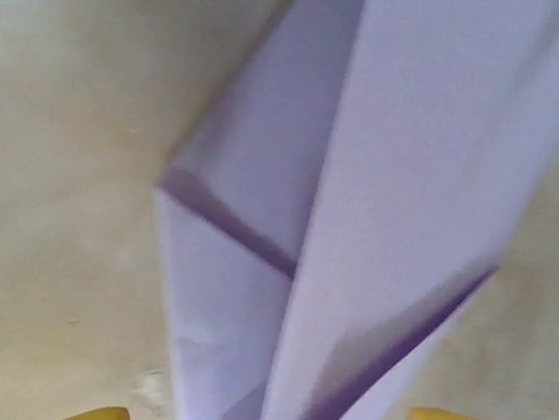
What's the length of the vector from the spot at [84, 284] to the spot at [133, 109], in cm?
3.1 centimetres.
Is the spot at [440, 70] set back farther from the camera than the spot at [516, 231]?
No.
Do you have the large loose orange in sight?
No.
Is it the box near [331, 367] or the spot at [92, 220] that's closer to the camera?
No box in view, so I can't say.
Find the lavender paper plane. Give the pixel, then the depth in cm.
[375, 173], 11.6 centimetres
